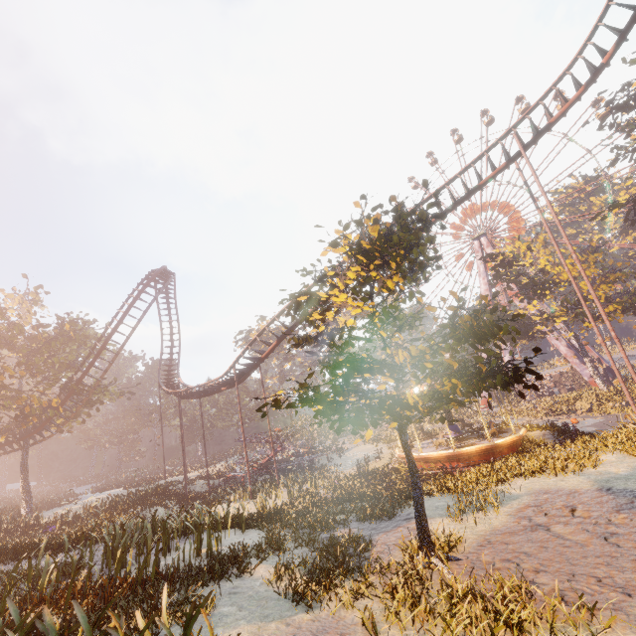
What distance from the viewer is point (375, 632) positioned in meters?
4.41

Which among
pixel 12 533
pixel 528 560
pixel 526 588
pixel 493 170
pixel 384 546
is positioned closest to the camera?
pixel 526 588

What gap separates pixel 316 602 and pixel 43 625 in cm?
418

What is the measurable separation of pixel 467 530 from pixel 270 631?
5410mm

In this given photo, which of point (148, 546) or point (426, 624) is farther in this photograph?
point (148, 546)

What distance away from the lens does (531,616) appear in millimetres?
4113

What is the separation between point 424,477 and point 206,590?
564 inches

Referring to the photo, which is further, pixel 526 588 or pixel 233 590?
pixel 233 590

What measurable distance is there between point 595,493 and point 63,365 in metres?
38.6

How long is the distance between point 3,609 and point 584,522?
11.7m

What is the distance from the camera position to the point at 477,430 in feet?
70.5

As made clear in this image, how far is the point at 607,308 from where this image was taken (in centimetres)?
2927

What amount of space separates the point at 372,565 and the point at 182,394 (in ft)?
87.9

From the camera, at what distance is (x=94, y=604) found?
5648mm

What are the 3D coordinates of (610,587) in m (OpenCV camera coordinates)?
(4.47, 4.12, 4.86)

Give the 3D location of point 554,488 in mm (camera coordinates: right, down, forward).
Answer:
(6836, 4936, 9211)

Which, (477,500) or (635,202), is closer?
(477,500)

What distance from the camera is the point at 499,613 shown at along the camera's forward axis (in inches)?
177

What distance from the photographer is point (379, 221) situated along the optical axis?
7.63 meters

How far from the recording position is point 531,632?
420cm

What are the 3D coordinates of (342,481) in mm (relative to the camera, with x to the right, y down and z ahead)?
(1609, 10803, 21016)

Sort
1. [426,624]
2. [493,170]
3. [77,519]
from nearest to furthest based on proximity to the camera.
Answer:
[426,624]
[493,170]
[77,519]

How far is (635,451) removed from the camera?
1027cm
